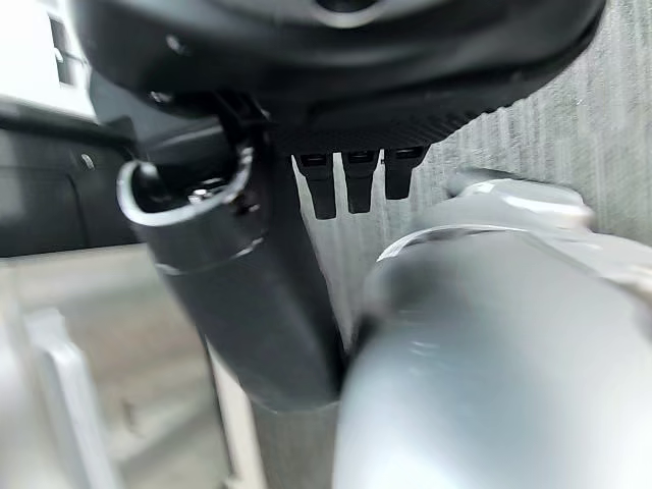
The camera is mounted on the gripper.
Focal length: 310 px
The spot at 544,70 is it farther from camera than the spot at 418,332? Answer yes or no. No.
Quick one: depth of the spot at 268,356 in mm? About 76 millimeters.
From the camera, how far is the spot at 542,345 in mm? About 76 millimeters.
The spot at 24,397 and the spot at 350,387: which one is nearer to the camera? It looks like the spot at 350,387 is nearer.
